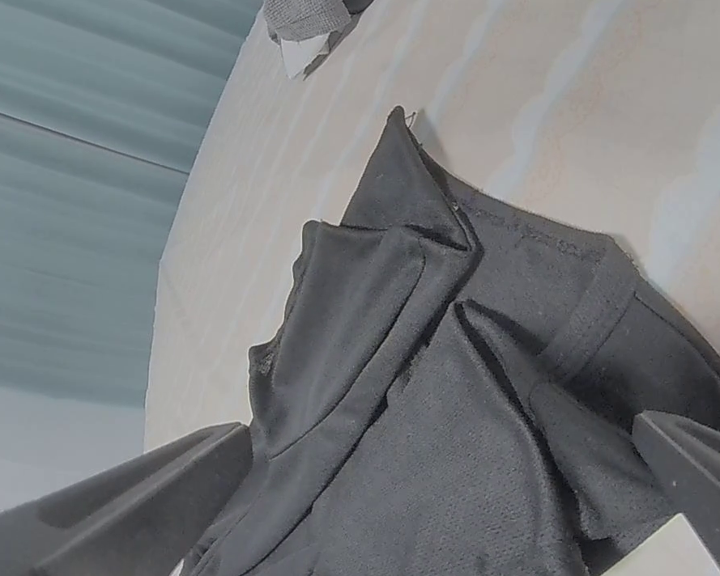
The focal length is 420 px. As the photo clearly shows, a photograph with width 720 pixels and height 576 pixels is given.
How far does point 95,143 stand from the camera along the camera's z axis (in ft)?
4.978

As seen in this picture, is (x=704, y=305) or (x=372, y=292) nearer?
(x=704, y=305)

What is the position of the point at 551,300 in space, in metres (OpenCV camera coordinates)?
(0.064, 0.006, 0.134)

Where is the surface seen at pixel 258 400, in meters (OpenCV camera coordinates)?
(-0.076, 0.084, 0.316)

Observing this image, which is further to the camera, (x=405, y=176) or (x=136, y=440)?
(x=136, y=440)

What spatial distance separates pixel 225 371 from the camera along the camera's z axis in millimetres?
477

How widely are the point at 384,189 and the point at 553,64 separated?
111mm

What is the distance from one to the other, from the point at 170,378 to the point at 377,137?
30.13 inches

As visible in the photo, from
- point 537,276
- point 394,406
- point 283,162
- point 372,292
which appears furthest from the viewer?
point 283,162

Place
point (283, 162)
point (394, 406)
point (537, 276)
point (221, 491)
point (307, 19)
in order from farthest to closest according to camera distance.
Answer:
point (283, 162), point (307, 19), point (394, 406), point (537, 276), point (221, 491)

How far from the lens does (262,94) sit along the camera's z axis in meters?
0.653

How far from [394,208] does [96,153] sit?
5.869 ft

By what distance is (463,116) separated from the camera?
0.191 m

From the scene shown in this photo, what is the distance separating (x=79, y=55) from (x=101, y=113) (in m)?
0.239

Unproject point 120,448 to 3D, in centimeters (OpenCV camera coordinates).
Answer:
(-134.7, 91.8, 221.1)

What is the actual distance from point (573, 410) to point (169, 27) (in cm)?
172.3

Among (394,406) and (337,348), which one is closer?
(394,406)

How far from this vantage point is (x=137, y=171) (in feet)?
5.375

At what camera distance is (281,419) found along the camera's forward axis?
0.293 m

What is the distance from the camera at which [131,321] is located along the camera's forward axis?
7.066ft

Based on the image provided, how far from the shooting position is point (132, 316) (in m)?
2.131

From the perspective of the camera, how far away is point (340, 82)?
0.341 m

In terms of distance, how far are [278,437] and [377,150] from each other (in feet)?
0.654
